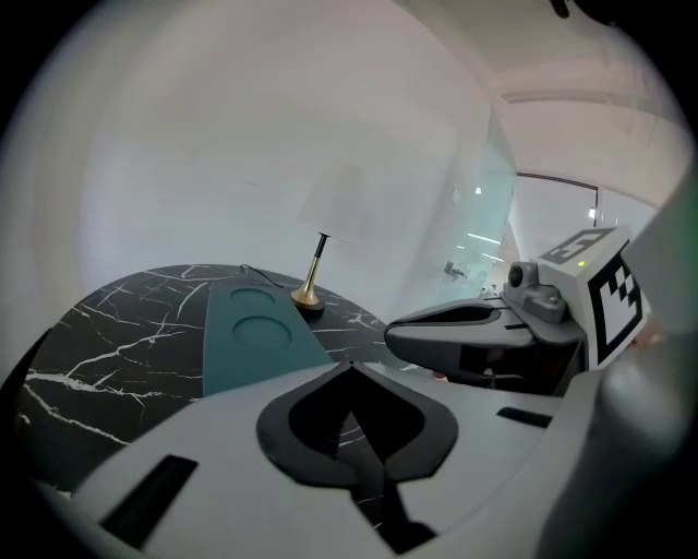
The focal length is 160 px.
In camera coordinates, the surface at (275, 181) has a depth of 48.7 cm.
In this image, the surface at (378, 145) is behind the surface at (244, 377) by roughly 44.2 cm.
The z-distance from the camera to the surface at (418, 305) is 108.3 cm.
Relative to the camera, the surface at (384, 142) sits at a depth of 57.7 cm.
